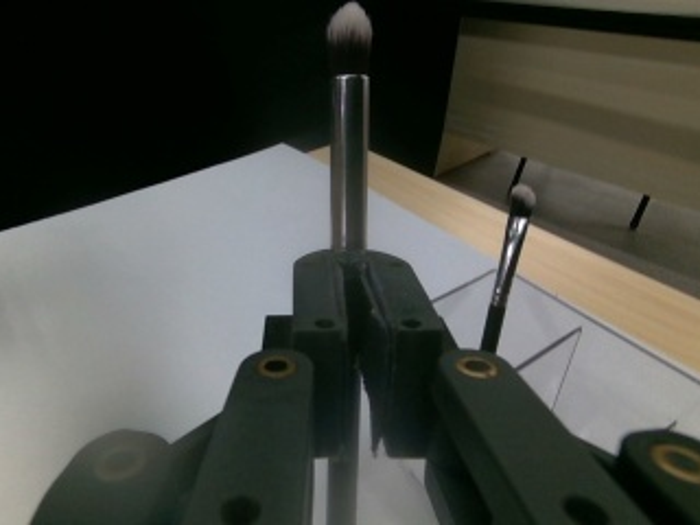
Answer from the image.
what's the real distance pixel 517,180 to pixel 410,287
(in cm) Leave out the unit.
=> 204.3
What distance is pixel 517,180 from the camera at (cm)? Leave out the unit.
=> 199.0
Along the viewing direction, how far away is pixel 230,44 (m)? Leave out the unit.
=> 0.869
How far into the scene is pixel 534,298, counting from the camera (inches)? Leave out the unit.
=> 8.4
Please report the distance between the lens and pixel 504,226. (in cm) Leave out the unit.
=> 48.7
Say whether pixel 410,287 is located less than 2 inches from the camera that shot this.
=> No
